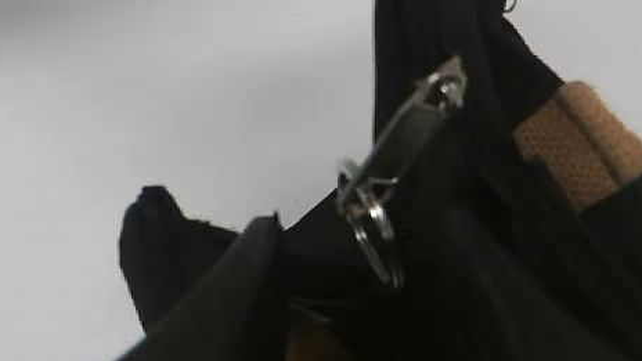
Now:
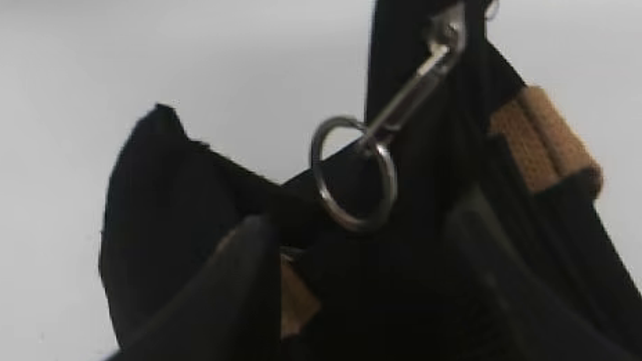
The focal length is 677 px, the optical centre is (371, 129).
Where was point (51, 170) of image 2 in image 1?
[84, 215]
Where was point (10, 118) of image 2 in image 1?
[34, 169]
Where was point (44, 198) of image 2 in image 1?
[82, 245]
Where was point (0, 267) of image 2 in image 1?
[51, 323]
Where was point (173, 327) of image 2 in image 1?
on the gripper
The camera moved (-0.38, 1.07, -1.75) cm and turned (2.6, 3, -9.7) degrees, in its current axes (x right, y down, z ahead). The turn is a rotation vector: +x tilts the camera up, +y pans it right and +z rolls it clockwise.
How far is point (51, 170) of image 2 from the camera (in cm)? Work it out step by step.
Match in image 1: (84, 215)
Lens distortion: small
Corrected for the turn = (84, 215) rotated by (-2.6, -3, 9.7) degrees = (26, 194)
Disparity in x = 26 - 51 = -25 px
Pixels from centre = 26 - 371 = -345 px
Depth = (focal length · move right - pixels from centre · move ahead) / disparity = (677 · (-0.38) - (-345) · (-1.75)) / (-25) = (-257.26 - 603.75) / (-25) = -861.01 / (-25) = 34.4 cm
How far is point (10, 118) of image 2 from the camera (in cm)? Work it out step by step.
Match in image 1: (34, 169)
Lens distortion: small
Corrected for the turn = (34, 169) rotated by (-2.6, -3, 9.7) degrees = (-17, 139)
Disparity in x = -17 - 10 = -27 px
Pixels from centre = -17 - 371 = -388 px
Depth = (focal length · move right - pixels from centre · move ahead) / disparity = (677 · (-0.38) - (-388) · (-1.75)) / (-27) = (-257.26 - 679) / (-27) = -936.26 / (-27) = 34.7 cm
